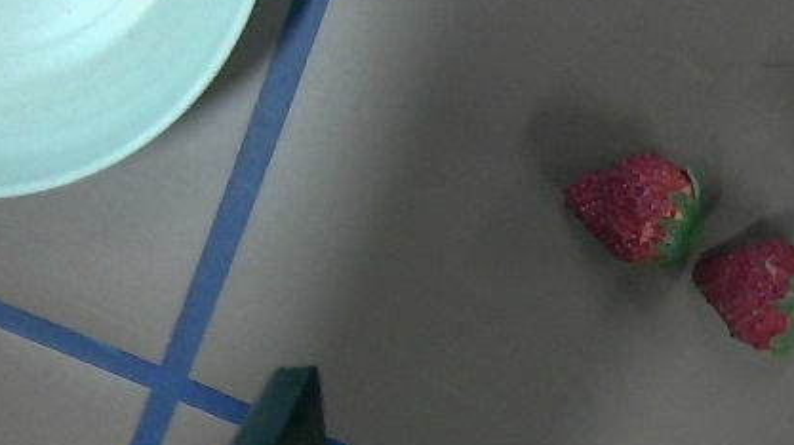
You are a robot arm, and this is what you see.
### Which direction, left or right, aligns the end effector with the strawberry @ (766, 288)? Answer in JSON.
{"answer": "right"}

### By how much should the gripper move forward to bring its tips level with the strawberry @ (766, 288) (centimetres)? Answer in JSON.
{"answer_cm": 8.4}

